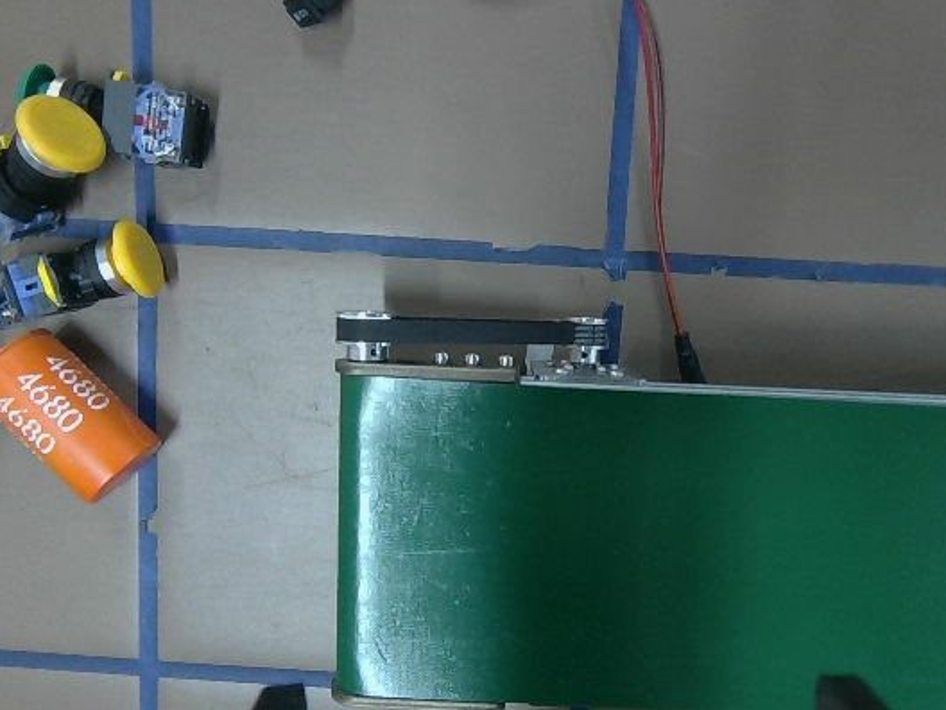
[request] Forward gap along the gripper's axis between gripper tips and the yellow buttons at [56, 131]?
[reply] 22.3 cm
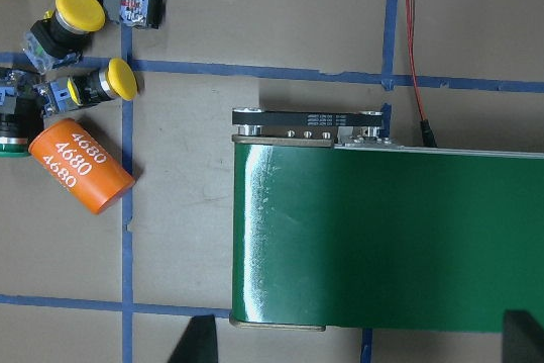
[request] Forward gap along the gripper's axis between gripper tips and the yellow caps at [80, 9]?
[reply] 23.0 cm
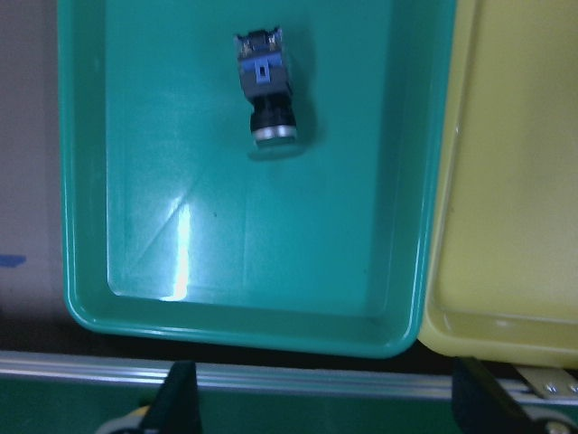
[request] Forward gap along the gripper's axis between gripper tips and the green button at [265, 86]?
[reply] 10.2 cm
